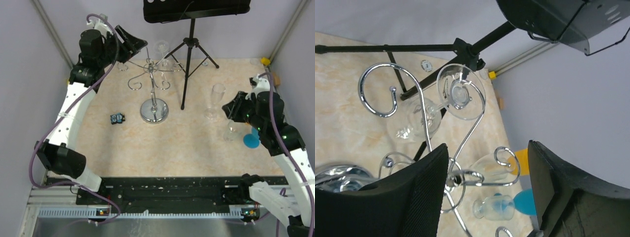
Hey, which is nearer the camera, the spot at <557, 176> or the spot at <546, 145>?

The spot at <557, 176> is in front.

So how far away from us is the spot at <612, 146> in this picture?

70.1 centimeters.

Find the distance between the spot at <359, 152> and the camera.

47.8 centimeters.

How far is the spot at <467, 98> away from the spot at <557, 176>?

Roughly 18.6 centimeters.

